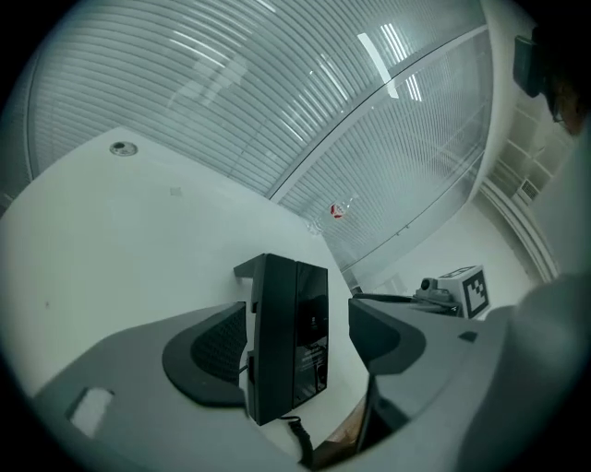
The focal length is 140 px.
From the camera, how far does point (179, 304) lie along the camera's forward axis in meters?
0.132

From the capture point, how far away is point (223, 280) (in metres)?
0.197

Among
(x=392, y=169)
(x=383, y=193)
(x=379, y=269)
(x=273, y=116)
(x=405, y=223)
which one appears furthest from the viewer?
(x=379, y=269)

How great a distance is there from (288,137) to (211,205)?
0.311m

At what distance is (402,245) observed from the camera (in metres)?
1.468

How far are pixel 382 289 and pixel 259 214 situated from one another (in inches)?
88.11

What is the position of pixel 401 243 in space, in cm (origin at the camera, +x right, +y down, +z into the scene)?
(122.5, 10.3, 141.6)

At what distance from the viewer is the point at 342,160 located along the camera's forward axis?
49.5 cm

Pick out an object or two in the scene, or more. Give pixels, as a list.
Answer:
- telephone (291, 336)

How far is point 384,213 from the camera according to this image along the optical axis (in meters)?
0.857

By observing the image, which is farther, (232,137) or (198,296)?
(232,137)

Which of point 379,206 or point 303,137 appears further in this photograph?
point 379,206

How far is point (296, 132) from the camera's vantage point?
37.8 centimetres

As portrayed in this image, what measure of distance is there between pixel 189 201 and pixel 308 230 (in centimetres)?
42.8

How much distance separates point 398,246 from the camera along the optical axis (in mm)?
1448

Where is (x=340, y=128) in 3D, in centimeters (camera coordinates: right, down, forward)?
(13.3, -32.8, 35.6)

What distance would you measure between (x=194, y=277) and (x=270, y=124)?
0.425 meters

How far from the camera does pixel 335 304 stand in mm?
369
